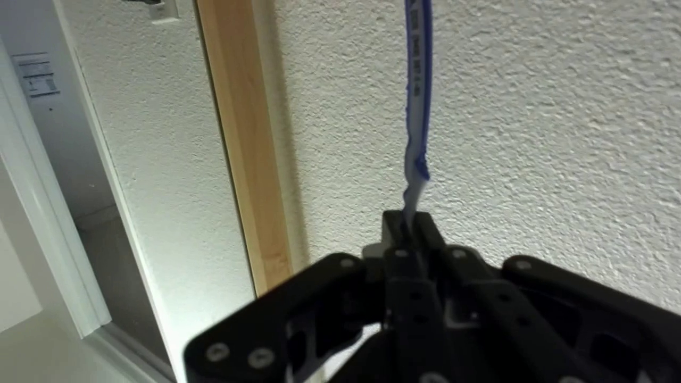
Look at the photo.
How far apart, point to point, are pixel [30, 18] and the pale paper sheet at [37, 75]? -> 1.2 feet
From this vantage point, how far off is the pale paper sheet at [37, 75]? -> 9.1 feet
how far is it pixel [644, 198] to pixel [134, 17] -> 2.5 feet
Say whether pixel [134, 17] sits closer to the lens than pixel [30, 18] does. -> yes
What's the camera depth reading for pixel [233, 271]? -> 2.5 feet
